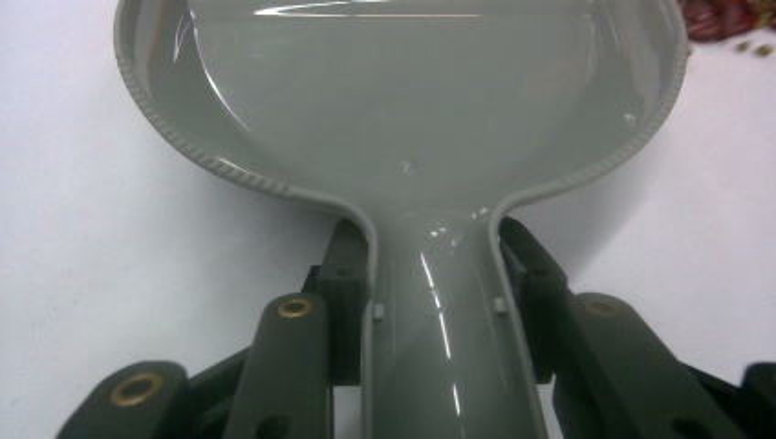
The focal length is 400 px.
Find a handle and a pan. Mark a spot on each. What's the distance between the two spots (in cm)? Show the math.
Handle: at (449, 375), depth ≈ 7.3 cm
Pan: at (412, 114), depth ≈ 16.1 cm
Difference across the image ≈ 7.2 cm
Depth difference = 16.1 − 7.3 = 8.8 cm
Straight-line distance = √(difference across the image² + depth difference²) = √(7.2² + 8.8²) = 11.4 cm
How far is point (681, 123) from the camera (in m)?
0.17
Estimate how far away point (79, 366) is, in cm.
11.7
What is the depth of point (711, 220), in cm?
14.3
